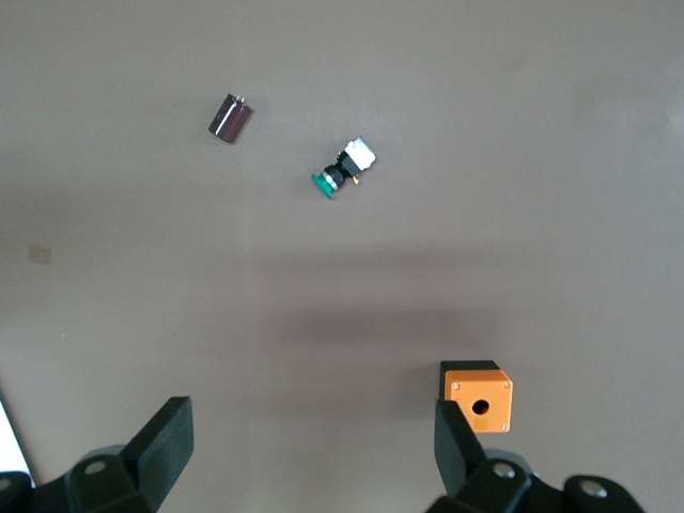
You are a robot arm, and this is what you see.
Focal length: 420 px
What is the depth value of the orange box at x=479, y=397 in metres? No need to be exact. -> ~0.52 m
